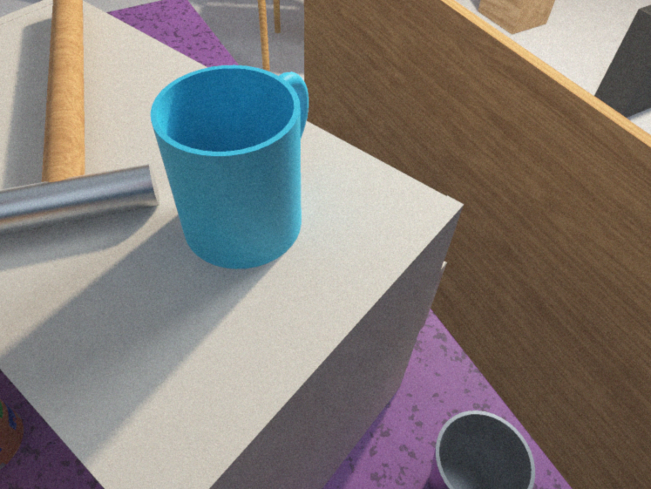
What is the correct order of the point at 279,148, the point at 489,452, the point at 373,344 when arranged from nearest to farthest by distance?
the point at 279,148, the point at 373,344, the point at 489,452

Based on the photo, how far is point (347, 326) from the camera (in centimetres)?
27.6

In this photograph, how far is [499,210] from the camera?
3.012 ft

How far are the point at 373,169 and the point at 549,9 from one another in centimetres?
246.4

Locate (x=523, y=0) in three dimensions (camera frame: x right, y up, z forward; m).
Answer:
(0.862, 1.064, 2.232)

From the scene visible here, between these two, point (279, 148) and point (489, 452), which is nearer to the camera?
point (279, 148)

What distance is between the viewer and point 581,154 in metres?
0.719

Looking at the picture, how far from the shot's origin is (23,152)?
35.7cm

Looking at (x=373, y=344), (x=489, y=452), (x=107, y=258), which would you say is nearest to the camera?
(x=107, y=258)

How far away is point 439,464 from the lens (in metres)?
0.421

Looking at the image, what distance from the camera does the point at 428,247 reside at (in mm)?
319

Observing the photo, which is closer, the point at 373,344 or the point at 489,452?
the point at 373,344

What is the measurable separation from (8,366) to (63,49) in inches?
10.20

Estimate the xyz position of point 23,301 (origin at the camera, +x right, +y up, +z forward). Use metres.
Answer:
(-0.168, -0.031, 0.281)

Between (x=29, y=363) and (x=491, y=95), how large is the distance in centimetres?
77.3

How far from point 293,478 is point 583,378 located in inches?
27.93

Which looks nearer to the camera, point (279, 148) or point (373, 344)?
point (279, 148)

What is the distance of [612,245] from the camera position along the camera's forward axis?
73.1 cm

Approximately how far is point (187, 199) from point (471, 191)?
2.600 feet

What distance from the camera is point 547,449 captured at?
3.489ft

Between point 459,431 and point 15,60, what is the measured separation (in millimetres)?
508

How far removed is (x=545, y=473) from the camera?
51.2 cm

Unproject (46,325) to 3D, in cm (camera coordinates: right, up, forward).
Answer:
(-15.0, -4.4, 27.2)
